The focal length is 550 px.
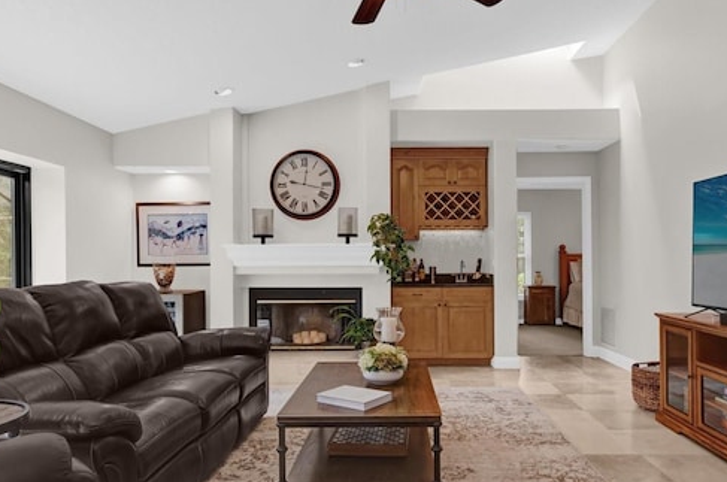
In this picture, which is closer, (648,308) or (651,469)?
(651,469)

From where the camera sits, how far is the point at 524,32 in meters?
4.90

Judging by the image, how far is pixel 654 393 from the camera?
3.86m

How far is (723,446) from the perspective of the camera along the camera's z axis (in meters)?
2.96

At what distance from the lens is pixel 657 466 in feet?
9.59

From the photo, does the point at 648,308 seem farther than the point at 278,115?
No

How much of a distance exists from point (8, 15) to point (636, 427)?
4657 mm

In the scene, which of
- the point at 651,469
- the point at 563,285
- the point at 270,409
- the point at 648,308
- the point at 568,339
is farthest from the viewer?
the point at 563,285

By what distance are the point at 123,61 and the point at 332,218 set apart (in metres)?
2.53

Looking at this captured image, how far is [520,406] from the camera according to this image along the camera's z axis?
13.5 ft

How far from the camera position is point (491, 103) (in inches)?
244

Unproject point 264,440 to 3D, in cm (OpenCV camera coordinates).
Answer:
(-61, 124, 341)

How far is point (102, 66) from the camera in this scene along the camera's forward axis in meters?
4.25

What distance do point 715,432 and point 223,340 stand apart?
307 cm

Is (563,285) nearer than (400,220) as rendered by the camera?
No

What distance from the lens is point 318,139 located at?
6031 millimetres

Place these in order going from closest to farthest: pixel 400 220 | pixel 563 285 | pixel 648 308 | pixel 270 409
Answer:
pixel 270 409 < pixel 648 308 < pixel 400 220 < pixel 563 285

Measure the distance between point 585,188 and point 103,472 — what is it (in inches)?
230

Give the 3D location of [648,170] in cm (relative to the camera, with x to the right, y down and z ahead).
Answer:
(259, -64, 493)

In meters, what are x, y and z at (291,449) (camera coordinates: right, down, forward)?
(-0.42, 1.24, 3.26)

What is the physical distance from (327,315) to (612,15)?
410 centimetres

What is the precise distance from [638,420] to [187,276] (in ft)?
15.8

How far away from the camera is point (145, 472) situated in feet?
7.07
